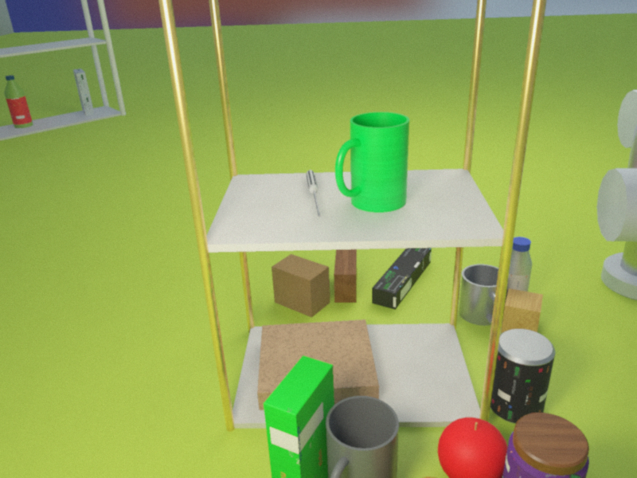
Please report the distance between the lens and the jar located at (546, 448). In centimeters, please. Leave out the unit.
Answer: 54.6
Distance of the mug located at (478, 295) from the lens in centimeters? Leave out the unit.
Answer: 92.9
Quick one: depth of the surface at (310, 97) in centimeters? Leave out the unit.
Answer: 245.2
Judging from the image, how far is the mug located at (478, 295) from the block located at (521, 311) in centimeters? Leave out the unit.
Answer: 7.2
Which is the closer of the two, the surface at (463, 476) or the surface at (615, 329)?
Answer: surface at (463, 476)
